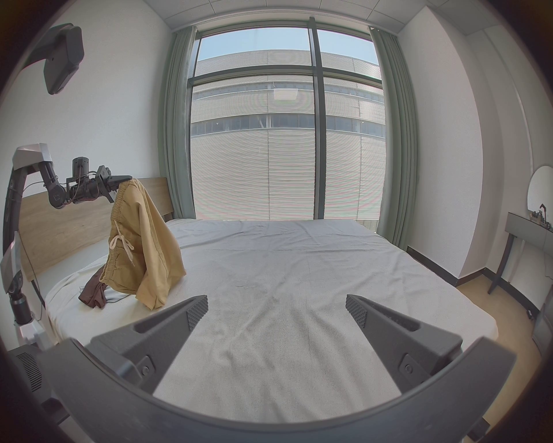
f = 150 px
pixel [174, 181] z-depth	136 cm
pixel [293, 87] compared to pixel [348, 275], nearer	pixel [348, 275]
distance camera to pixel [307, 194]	157 cm
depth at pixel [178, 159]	129 cm
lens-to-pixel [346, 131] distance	131 cm
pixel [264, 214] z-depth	161 cm
